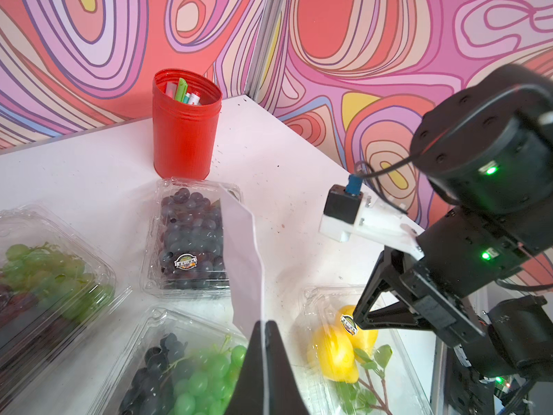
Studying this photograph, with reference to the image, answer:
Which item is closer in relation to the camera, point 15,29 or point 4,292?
point 4,292

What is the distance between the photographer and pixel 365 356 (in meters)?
0.31

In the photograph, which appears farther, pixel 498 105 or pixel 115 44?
pixel 115 44

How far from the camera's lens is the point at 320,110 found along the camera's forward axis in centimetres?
71.0

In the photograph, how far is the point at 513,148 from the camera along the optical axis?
0.441 feet

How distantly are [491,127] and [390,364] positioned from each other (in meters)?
0.29

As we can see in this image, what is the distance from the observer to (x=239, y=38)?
63.5 centimetres

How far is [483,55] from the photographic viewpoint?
0.48m

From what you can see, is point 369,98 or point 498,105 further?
point 369,98

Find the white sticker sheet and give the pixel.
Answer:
(242, 251)

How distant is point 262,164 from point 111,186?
0.31 m

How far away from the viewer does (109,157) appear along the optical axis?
0.41m

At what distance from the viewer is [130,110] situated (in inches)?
19.83

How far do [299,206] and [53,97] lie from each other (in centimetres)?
49.3

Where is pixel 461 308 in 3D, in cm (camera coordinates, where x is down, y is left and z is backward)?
(7.6, -14.8, -19.6)

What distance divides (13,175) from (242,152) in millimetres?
399

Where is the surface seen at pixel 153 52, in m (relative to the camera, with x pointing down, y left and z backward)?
(-0.309, 0.262, -0.474)

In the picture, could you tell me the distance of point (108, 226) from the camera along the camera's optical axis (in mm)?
336
